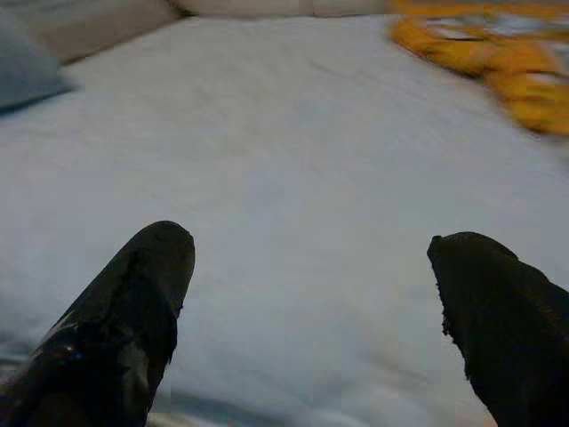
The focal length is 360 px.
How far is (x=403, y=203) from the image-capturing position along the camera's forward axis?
1.275ft

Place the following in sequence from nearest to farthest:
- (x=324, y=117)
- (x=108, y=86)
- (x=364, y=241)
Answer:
(x=364, y=241), (x=324, y=117), (x=108, y=86)

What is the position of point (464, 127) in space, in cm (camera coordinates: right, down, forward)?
(25.3, -11.8, 50.9)

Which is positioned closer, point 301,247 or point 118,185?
point 301,247

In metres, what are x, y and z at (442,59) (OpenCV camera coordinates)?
(0.308, -0.299, 0.708)

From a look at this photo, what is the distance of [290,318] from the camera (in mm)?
301

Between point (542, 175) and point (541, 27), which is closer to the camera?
point (542, 175)

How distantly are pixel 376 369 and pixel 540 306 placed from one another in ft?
0.767

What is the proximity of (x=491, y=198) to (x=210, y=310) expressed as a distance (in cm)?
30.9

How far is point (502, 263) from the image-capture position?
7.7 cm

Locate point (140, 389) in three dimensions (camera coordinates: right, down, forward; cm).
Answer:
(-2.6, 3.2, 6.5)

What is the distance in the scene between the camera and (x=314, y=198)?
0.407 metres

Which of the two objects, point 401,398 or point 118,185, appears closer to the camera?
point 401,398

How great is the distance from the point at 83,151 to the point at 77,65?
0.485 meters

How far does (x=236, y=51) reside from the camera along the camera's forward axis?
891mm

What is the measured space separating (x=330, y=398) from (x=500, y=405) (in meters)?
0.227

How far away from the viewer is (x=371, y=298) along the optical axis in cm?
30.2

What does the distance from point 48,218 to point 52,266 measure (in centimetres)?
7.6

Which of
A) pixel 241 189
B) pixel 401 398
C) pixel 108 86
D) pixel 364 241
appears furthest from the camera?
pixel 108 86

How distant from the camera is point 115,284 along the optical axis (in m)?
0.067

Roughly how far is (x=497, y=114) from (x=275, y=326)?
46.5 cm

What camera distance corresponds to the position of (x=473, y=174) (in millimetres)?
419

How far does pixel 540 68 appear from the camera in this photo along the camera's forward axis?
524mm
